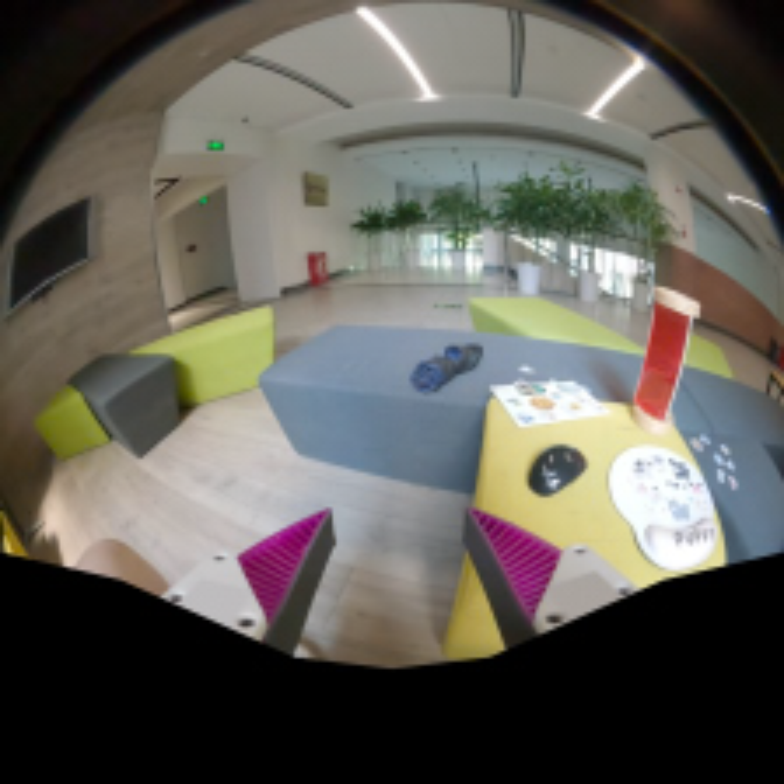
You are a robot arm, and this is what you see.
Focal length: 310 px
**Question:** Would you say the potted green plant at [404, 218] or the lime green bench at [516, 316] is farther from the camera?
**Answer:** the potted green plant

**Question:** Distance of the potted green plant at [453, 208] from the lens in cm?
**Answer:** about 514.5cm

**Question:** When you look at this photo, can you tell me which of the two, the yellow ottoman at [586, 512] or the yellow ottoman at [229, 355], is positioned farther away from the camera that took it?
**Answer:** the yellow ottoman at [229, 355]

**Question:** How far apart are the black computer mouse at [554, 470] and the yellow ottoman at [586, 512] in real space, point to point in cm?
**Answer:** about 7.2cm

